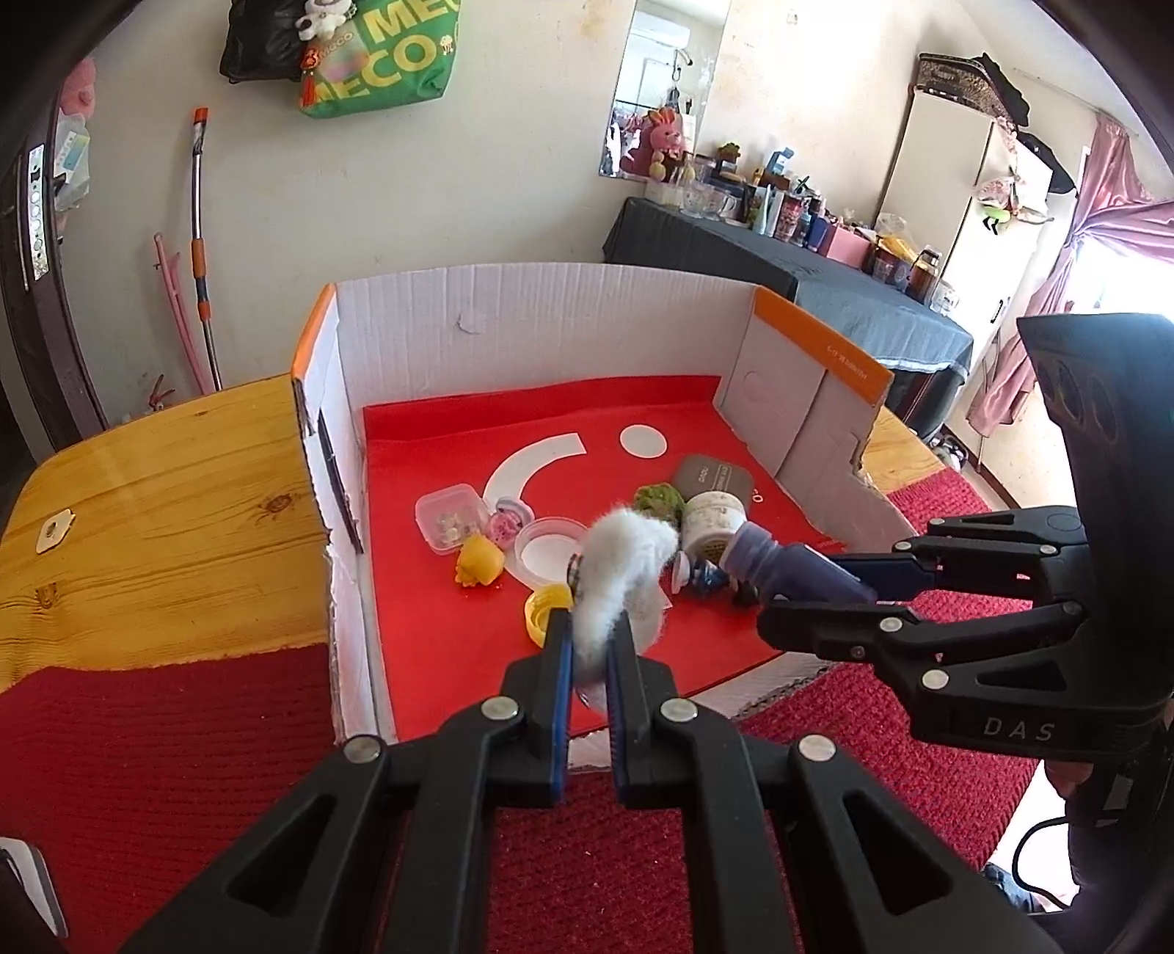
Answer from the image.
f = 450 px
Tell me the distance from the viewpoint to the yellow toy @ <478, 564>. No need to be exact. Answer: I'd say 20 centimetres.
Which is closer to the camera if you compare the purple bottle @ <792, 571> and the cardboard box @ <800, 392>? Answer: Closer: the purple bottle
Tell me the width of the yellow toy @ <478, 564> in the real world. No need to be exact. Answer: About 2 centimetres across.
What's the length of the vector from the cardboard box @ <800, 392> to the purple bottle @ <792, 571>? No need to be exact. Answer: Straight line: 18 centimetres.
